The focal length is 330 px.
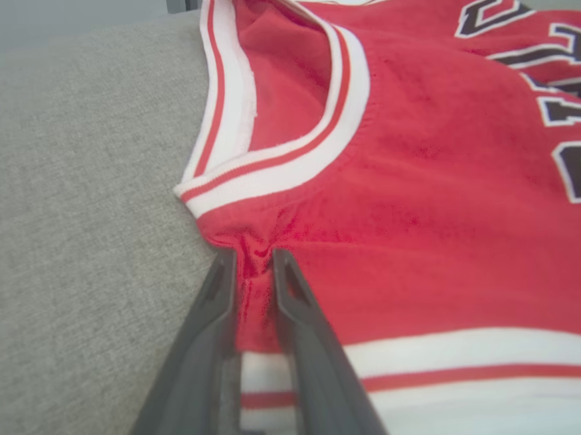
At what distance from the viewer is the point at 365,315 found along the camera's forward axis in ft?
0.296

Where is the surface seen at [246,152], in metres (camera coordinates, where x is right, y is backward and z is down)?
(-0.017, -0.126, -0.025)

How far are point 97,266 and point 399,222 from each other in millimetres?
97

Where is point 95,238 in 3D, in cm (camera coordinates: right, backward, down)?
(-6.3, -10.0, 0.7)

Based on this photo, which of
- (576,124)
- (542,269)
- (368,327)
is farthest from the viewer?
(576,124)

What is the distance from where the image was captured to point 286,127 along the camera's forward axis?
0.134 meters

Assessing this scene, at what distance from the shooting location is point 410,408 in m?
0.076

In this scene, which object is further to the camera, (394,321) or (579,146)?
(579,146)

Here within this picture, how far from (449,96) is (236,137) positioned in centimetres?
8.6

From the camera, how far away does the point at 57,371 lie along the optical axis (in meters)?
0.077

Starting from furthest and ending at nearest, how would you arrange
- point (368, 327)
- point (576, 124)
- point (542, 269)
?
1. point (576, 124)
2. point (542, 269)
3. point (368, 327)

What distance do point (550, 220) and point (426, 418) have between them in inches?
3.46

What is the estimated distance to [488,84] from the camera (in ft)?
0.452

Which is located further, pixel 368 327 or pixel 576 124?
pixel 576 124

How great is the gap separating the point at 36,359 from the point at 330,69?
14.9 cm

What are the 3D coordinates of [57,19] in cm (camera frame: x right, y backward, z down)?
(-29.2, -38.8, -25.1)

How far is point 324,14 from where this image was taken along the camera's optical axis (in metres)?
0.195

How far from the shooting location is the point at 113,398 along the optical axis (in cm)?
7.6

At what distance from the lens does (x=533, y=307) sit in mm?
99

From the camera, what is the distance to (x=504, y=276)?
10.6 cm

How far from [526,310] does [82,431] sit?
12.4cm

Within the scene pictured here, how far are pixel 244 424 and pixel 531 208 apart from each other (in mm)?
120
